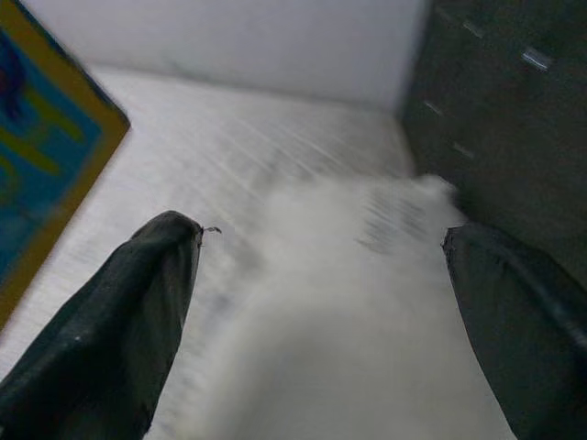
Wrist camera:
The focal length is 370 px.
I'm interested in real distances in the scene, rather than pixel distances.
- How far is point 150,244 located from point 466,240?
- Just about 7.4 centimetres.
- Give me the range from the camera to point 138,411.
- The depth is 6.8 centimetres.
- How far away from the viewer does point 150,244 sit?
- Close to 7.5 centimetres.
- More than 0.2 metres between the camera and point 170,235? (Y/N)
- N.
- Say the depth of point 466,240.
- 9.2 centimetres or so.
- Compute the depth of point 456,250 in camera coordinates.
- It's about 10.0 centimetres away.
